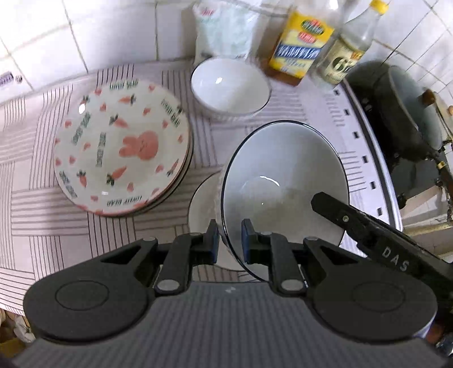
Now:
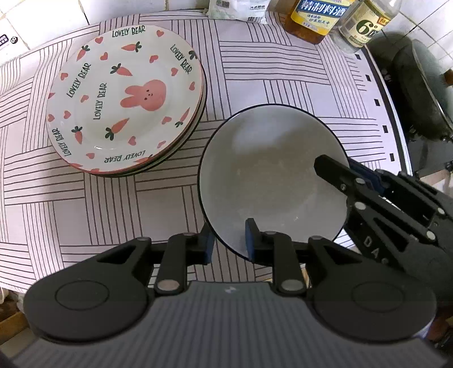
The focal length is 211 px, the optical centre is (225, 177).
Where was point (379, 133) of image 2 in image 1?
[359, 164]
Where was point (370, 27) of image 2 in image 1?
[345, 63]
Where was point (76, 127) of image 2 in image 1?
[81, 172]
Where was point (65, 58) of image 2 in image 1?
[67, 104]
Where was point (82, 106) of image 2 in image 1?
[85, 153]
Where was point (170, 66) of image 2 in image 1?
[161, 119]
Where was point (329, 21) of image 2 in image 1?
[305, 64]
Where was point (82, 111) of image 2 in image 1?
[85, 158]
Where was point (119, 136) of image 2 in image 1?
[119, 182]
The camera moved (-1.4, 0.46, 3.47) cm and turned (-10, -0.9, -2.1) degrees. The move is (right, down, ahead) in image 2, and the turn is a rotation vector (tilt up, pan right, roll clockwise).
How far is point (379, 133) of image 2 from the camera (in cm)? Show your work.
In image 1: (359, 164)
Lens distortion: too large to triangulate
Depth by eye: about 29.7 cm
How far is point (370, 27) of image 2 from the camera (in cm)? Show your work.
In image 1: (345, 63)
Lens distortion: too large to triangulate
Depth by eye: about 23.3 cm
